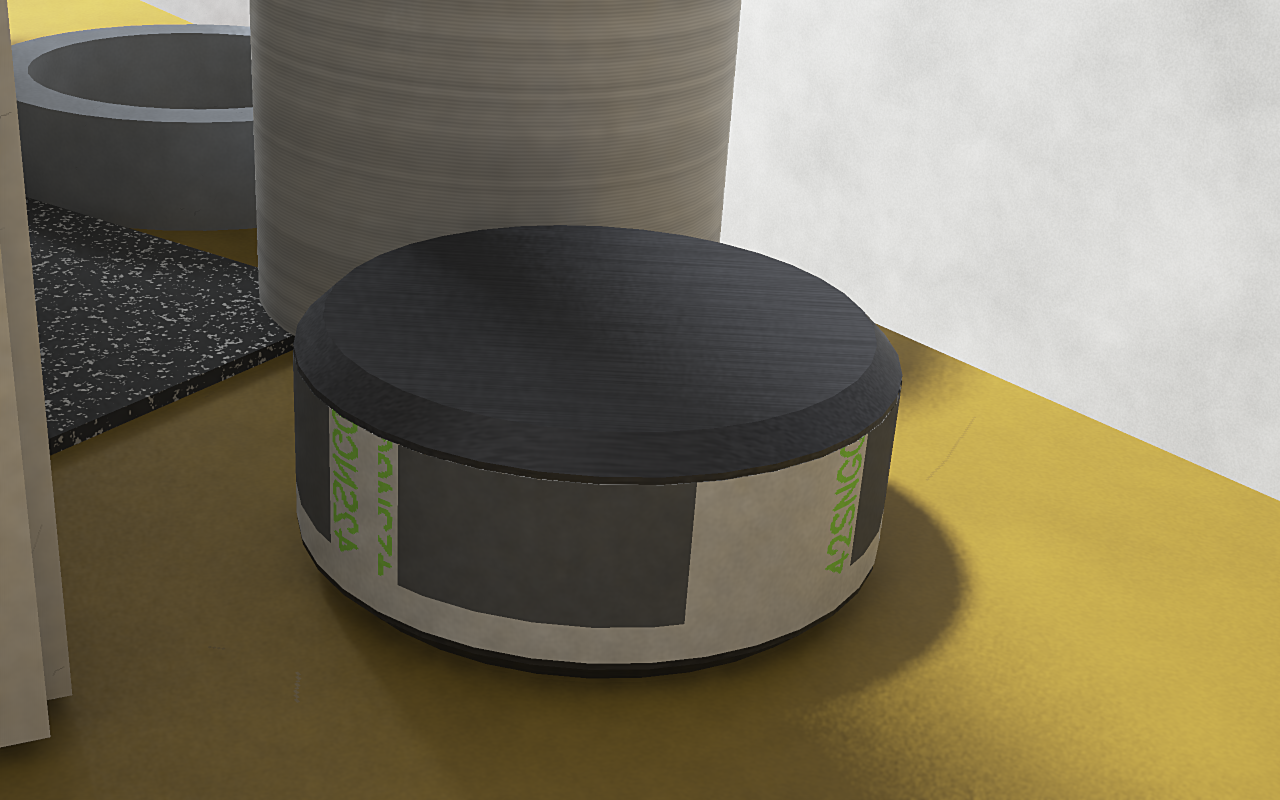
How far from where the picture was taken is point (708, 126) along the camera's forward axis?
0.290 m

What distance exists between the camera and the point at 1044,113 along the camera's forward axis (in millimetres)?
629

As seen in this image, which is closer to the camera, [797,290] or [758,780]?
[758,780]

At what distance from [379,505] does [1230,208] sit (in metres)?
0.453

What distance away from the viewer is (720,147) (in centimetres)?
29.9

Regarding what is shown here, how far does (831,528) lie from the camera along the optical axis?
0.689 feet

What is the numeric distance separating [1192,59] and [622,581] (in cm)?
45.0

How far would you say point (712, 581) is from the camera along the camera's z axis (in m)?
0.201

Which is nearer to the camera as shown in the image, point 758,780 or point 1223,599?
point 758,780

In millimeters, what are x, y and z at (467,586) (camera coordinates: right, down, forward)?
(-21, 23, 201)

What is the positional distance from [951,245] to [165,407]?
463 millimetres

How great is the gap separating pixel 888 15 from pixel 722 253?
0.454 metres

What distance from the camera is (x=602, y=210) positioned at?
0.277 m

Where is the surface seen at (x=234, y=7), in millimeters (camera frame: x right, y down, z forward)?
(-703, -680, 2824)

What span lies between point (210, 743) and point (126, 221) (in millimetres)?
189

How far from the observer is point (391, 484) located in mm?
201

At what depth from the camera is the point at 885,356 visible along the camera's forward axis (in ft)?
0.737

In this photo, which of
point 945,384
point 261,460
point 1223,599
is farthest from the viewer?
point 945,384

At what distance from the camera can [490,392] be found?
202 mm

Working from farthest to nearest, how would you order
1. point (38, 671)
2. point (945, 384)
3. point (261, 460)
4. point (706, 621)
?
1. point (945, 384)
2. point (261, 460)
3. point (706, 621)
4. point (38, 671)

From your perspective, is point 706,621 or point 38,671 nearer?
point 38,671

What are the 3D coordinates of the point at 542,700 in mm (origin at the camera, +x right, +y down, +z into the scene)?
(-12, 37, 203)

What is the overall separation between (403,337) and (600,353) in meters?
0.026
